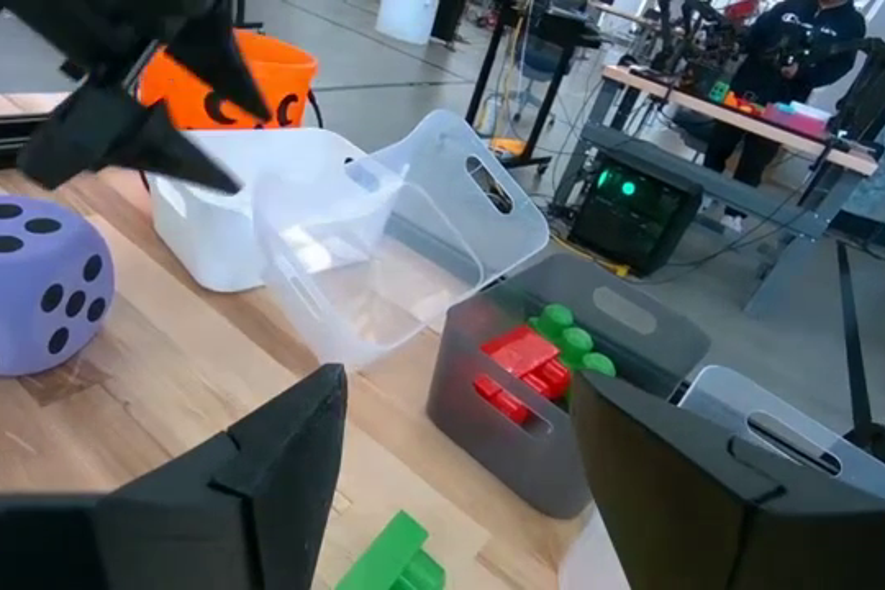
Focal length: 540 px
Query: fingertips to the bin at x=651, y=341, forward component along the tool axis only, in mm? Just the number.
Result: 304
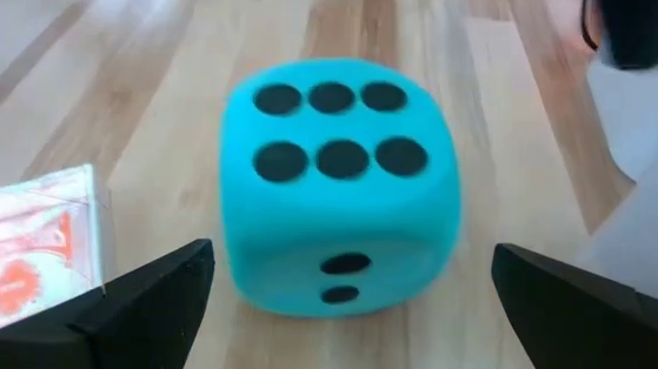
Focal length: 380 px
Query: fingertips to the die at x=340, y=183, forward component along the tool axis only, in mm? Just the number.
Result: 12
